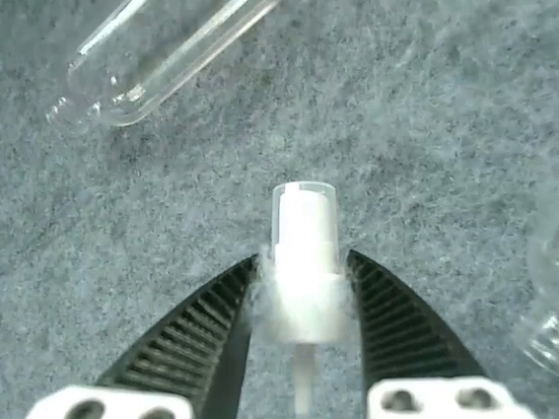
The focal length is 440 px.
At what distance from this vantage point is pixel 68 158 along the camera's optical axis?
0.227m

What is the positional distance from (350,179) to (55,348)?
0.177 m

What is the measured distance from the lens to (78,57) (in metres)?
0.223

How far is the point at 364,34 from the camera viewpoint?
0.166 metres

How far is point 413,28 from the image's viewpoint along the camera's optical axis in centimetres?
15.8

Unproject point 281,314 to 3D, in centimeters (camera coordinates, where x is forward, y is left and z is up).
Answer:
(11.7, -0.1, -2.8)

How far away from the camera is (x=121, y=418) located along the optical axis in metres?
0.072

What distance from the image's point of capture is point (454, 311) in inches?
6.13

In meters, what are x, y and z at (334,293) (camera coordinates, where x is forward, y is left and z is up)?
(0.115, -0.014, -0.022)

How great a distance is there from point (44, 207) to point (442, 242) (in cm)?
19.6

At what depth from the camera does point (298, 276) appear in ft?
0.379

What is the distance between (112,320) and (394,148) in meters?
0.155

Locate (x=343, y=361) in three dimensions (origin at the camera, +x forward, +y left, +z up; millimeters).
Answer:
(172, -25, -58)

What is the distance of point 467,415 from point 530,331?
0.309ft

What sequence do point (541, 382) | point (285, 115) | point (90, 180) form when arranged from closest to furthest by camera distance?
point (541, 382) → point (285, 115) → point (90, 180)

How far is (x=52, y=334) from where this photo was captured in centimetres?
23.5

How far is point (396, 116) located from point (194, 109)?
0.088 meters

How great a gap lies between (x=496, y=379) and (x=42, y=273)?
216 mm

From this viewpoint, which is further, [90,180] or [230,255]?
[90,180]

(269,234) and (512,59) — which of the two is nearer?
(512,59)

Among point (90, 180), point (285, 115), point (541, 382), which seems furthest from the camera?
point (90, 180)

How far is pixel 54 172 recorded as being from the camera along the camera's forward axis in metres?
0.231

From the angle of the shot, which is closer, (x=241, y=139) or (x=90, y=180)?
(x=241, y=139)
